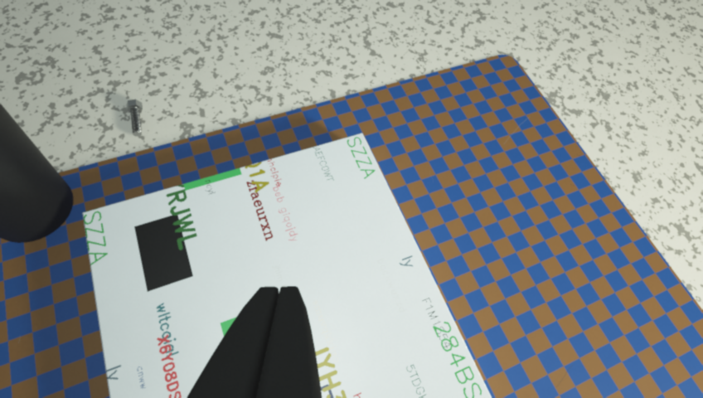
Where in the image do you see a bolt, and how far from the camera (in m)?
(135, 115), 0.291 m

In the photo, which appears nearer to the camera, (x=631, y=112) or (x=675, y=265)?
(x=675, y=265)

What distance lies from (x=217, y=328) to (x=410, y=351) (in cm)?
10.4

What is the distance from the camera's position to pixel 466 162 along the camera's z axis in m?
0.31

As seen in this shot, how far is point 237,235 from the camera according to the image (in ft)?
0.79

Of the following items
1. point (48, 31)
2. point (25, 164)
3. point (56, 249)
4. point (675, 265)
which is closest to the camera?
point (25, 164)

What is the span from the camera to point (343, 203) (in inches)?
10.15

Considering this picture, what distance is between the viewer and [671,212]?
30.5cm

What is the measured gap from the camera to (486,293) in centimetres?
26.4

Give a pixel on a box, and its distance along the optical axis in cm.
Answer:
(274, 237), 24.4 cm

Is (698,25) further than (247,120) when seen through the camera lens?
Yes

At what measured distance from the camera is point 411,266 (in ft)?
0.80

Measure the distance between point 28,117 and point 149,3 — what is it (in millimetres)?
136

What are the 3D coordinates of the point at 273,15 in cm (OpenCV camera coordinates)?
(-6.8, -15.9, 35.7)

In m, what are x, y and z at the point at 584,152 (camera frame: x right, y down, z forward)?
(0.182, -0.037, 0.321)

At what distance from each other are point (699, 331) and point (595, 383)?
0.279 feet

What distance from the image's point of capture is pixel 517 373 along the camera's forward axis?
244 mm

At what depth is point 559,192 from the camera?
30.2cm
